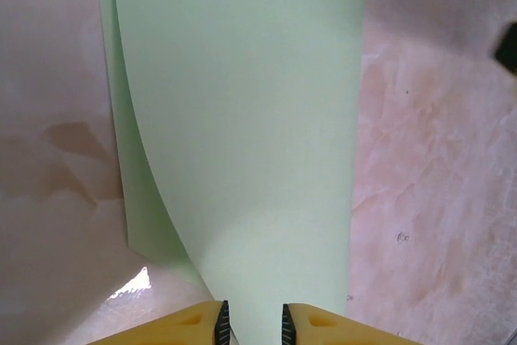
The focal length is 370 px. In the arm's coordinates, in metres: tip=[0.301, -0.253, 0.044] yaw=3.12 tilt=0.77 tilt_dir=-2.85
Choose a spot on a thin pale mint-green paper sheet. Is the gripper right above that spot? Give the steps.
Thin pale mint-green paper sheet: at (242, 48)
Where the gripper would land: (192, 278)
Error right in the image ≈ 0.019 m
Error up in the image ≈ 0.069 m
Image right, in the arm's axes = (cos(yaw), sin(yaw)) = (cos(3.12), sin(3.12)) = (-1.000, 0.022)
Image up, in the arm's axes = (-sin(yaw), cos(yaw)) = (-0.022, -1.000)
Move = error right * image right + error up * image up = 0.019 * (-1.000, 0.022) + 0.069 * (-0.022, -1.000) = (-0.021, -0.069) m
Target = tip + move = (0.301, -0.253) + (-0.021, -0.069) = (0.280, -0.322) m
Distance to move = sqrt((-0.021)^2 + (-0.069)^2) = 0.072 m
Lined up (within 0.02 m)? 0.072 >= 0.02, so no
